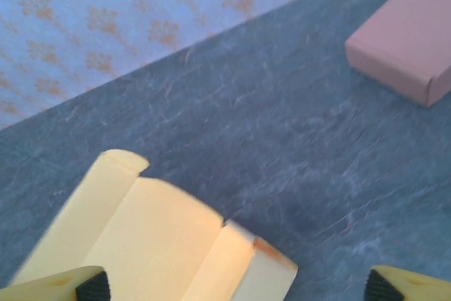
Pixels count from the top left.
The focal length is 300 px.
How far is the pink box @ [418, 45] from where the fingertips are? (in metres)
around 0.305 meters
what sideways move puts the gripper in line with the paper box @ [173, 275]? (in metres)
left: 0.060 meters
How much does the wrist need to advance for the fingertips to be even with the paper box @ [173, 275]? (in metres)
around 0.144 meters
